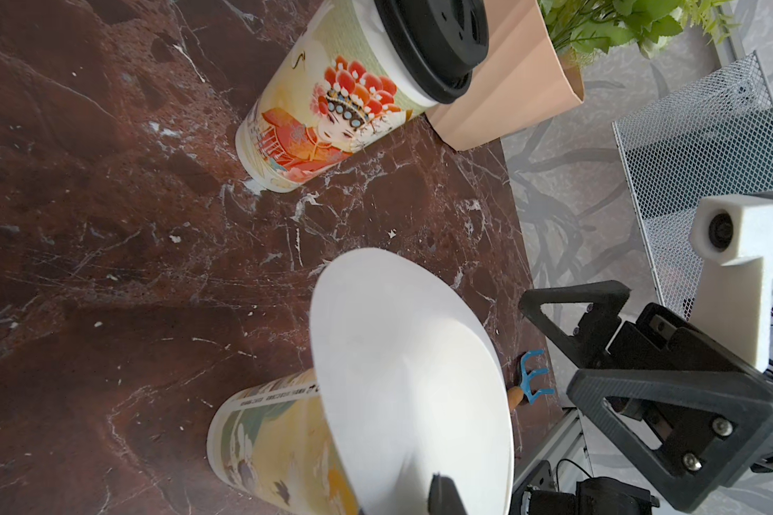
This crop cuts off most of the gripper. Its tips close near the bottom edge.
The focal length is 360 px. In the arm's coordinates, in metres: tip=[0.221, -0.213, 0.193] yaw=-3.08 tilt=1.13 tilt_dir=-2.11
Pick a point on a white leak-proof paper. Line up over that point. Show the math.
White leak-proof paper: pixel (387, 430)
Where the gripper would land: (167, 471)
Gap right in the image ≈ -0.014 m (measured parallel to the ground, though from here the point appears right of the landing spot)
Gap up in the image ≈ 0.016 m
Image right, in the arm's axes = (cos(yaw), sin(yaw)) = (cos(-3.08), sin(-3.08)) = (-0.998, -0.062)
Image up, in the arm's axes = (-sin(yaw), cos(yaw)) = (0.062, -0.998)
Move = gap right · image right + gap up · image up = -0.014 · (-0.998, -0.062) + 0.016 · (0.062, -0.998) = (0.015, -0.015) m
New position = tip + move = (0.221, -0.213) + (0.015, -0.015) = (0.236, -0.228) m
Length of the move = √(0.015² + (-0.015)²) = 0.021 m
Lined up to begin with (within 0.02 m)? 0.021 ≥ 0.02, so no
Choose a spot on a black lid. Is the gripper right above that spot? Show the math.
Black lid: pixel (433, 17)
Where the gripper would land: (167, 471)
Gap right in the image ≈ 0.010 m
Gap up in the image ≈ 0.189 m
Image right, in the arm's axes = (cos(yaw), sin(yaw)) = (cos(-3.08), sin(-3.08)) = (-0.998, -0.062)
Image up, in the arm's axes = (-sin(yaw), cos(yaw)) = (0.062, -0.998)
Move = gap right · image right + gap up · image up = 0.010 · (-0.998, -0.062) + 0.189 · (0.062, -0.998) = (0.002, -0.189) m
New position = tip + move = (0.221, -0.213) + (0.002, -0.189) = (0.223, -0.402) m
Length of the move = √(0.002² + (-0.189)²) = 0.189 m
Lined up (within 0.02 m)? 0.189 ≥ 0.02, so no
